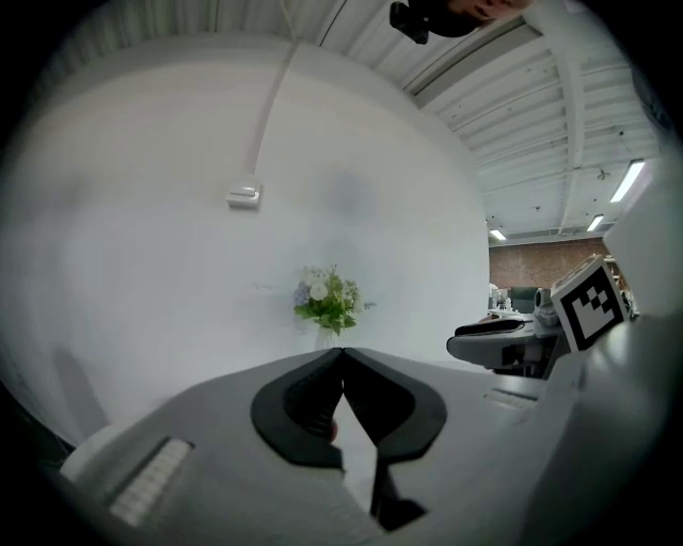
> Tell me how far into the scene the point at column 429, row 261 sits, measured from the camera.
About 76.9 centimeters
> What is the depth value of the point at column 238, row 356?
About 38.8 centimeters
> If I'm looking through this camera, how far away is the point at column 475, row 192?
About 121.7 centimeters
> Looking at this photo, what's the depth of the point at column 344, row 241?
About 54.8 centimeters
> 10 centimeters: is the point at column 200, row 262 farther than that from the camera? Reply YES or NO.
YES
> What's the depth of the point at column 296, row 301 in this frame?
About 36.8 centimeters
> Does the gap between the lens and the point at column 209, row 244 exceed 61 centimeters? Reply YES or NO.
NO
